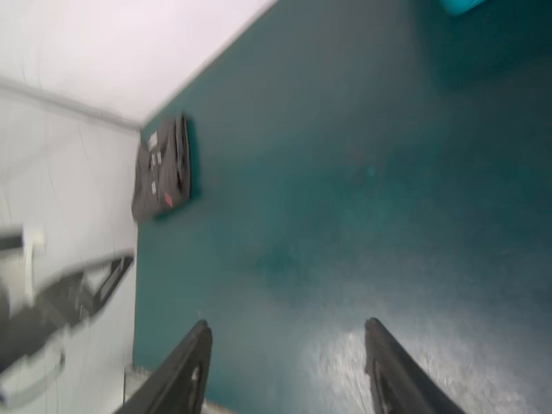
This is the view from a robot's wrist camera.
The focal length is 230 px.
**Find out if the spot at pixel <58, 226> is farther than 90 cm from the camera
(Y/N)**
N

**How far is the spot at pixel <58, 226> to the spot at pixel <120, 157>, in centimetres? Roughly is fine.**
25

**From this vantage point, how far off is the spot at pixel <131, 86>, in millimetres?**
653

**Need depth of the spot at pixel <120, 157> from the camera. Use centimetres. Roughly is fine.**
77

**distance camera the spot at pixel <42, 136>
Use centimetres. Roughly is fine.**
63

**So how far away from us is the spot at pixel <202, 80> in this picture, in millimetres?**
600

